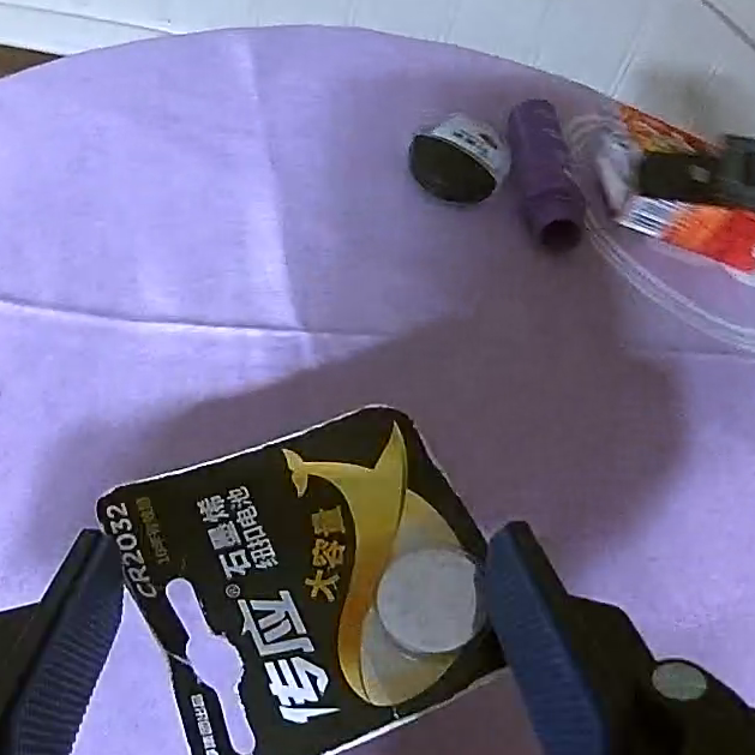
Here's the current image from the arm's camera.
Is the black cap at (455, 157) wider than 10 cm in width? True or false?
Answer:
false
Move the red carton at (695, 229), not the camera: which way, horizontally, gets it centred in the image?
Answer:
left
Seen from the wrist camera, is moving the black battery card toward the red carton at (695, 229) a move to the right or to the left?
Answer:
right
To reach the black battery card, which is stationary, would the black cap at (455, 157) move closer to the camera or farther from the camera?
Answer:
closer
